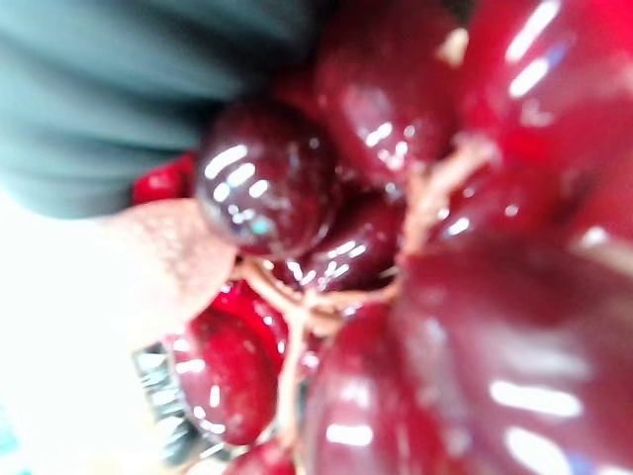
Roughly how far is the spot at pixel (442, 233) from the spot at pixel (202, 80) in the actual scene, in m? 0.073 m.
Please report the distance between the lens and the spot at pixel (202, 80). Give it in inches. 3.3 in.
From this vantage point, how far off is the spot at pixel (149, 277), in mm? 85 mm.
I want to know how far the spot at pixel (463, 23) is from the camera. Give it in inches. 2.9 in.
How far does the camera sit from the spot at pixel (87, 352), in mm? 120 mm.
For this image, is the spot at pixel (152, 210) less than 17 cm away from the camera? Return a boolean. True
